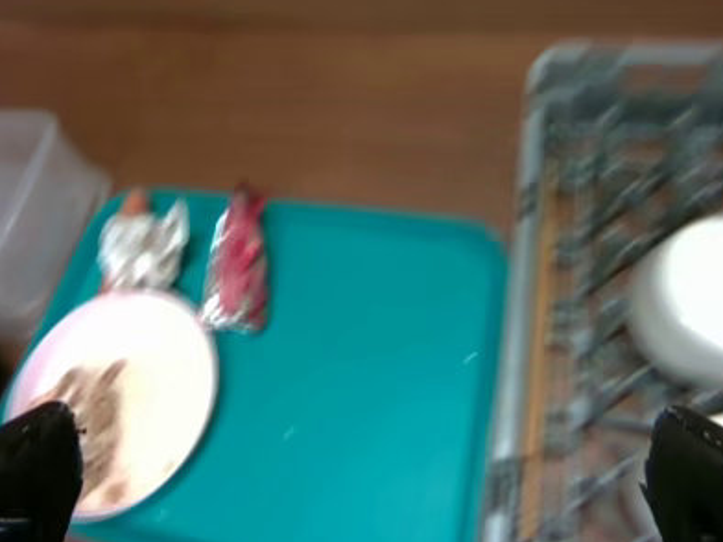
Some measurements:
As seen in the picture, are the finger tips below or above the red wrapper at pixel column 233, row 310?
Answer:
Below
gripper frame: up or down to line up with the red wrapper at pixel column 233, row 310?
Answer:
Down
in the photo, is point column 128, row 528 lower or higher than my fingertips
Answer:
Lower
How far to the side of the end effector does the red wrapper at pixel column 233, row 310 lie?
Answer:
Left 109 millimeters
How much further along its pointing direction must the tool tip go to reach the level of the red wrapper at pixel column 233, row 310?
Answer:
349 millimeters
